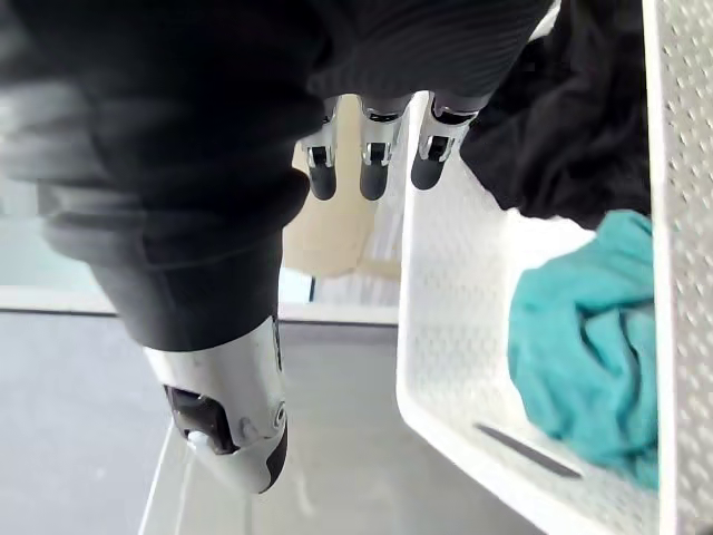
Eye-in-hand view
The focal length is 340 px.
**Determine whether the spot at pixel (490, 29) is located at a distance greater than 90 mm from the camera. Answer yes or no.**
No

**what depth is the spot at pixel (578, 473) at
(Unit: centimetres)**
22.8 cm, roughly.

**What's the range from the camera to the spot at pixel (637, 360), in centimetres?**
That's 19.0 cm.

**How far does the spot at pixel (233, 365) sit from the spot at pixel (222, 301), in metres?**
approx 0.016 m

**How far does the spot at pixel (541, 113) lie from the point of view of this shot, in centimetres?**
Looks like 26.6 cm.

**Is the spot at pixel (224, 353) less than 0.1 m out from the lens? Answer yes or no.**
Yes

